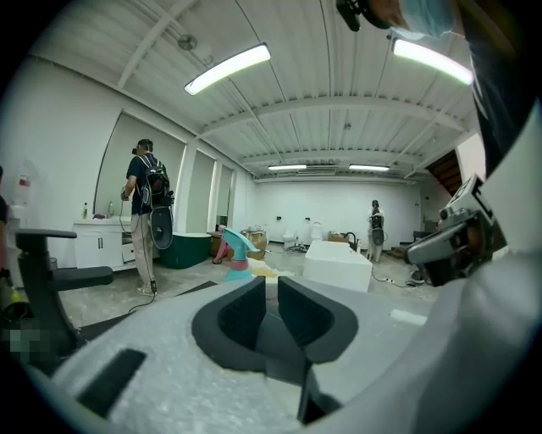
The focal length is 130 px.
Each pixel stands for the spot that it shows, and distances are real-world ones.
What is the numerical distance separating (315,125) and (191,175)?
2967mm

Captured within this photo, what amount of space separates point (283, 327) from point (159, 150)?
3.142 meters

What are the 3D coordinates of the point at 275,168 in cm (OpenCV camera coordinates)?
(11.5, -146.2, 382.3)

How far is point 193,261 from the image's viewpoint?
2.105 metres

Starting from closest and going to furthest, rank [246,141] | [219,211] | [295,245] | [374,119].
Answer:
[374,119]
[246,141]
[219,211]
[295,245]

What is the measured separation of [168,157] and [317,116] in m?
3.062

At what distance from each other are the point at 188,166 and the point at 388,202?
19.945ft

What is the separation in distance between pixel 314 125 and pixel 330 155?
43.88 inches

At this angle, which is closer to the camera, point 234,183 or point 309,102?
point 309,102

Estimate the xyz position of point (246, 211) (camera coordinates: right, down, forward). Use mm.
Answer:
(-960, -149, 4834)

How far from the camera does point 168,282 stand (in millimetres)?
1357

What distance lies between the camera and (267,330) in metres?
0.195

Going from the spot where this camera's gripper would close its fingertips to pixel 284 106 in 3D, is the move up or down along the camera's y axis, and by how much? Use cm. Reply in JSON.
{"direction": "up", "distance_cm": 185.6}

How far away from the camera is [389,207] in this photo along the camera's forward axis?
11.649ft

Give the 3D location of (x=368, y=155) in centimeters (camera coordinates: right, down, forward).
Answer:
(254.2, -157.3, 270.9)

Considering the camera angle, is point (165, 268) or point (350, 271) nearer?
point (350, 271)

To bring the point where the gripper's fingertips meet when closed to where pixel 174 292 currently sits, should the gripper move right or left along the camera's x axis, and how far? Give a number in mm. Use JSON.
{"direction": "left", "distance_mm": 1192}

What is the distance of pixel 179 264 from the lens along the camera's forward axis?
185.3 cm

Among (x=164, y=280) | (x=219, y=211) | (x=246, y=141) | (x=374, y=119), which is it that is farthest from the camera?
(x=219, y=211)

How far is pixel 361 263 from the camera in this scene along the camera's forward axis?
3.918 ft

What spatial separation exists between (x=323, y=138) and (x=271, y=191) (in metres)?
2.776

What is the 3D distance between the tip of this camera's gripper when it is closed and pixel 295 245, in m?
4.582

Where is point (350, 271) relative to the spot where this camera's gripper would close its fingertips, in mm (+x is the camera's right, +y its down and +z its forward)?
(855, 569, 1108)

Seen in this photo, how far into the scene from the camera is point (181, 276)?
1.606 metres

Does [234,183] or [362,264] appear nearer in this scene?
[362,264]

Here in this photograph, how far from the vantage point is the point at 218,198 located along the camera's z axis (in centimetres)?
364.1

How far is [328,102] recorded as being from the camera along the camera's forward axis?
1.489 metres
